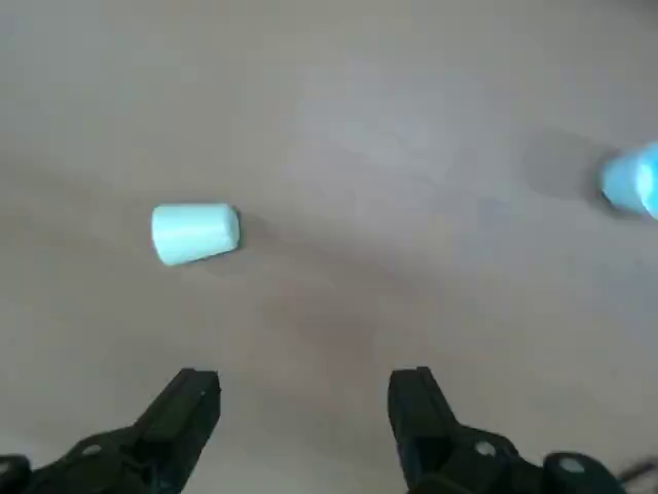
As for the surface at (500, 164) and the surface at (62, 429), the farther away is the surface at (62, 429).
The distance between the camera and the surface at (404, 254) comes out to 49.3cm.
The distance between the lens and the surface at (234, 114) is 48.7cm.
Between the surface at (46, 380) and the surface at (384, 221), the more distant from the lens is the surface at (46, 380).
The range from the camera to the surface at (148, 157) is 50.6cm.
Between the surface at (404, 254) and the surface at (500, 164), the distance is 15.4cm.
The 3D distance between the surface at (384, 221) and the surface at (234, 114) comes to 22.5cm.
